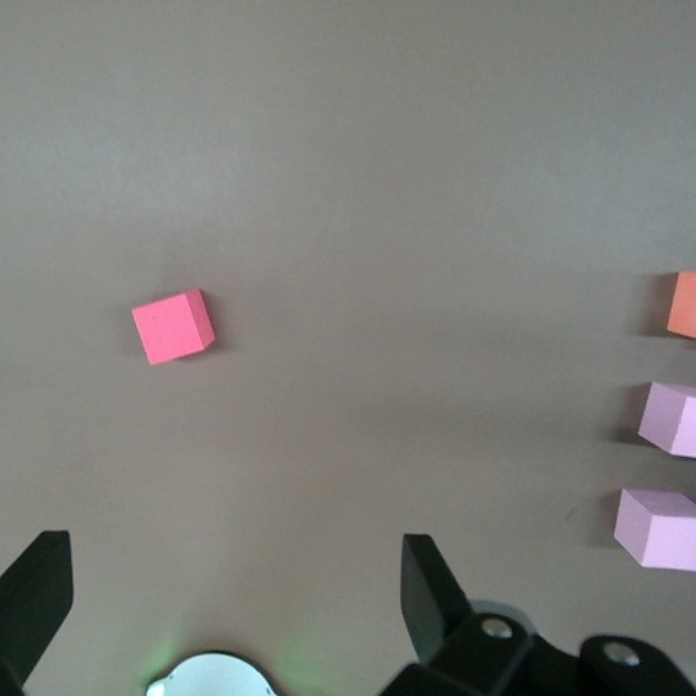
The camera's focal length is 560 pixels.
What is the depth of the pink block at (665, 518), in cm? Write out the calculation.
Physical span: about 8.2 cm
Edge pixels: (662, 567), (668, 492)
Span in pixels = sqrt((668 - 662)^2 + (567 - 492)^2) = 75 px
Depth = focal length * physical span / span in pixels = 560 * 8.2 / 75 = 61.2 cm
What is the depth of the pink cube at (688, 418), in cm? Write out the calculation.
Physical span: about 6.8 cm
Edge pixels: (683, 456), (692, 388)
Span in pixels = sqrt((692 - 683)^2 + (456 - 388)^2) = 69 px
Depth = focal length * physical span / span in pixels = 560 * 6.8 / 69 = 55.2 cm
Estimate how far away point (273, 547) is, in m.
0.68
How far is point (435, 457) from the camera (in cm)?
63.8
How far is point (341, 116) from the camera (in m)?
0.57
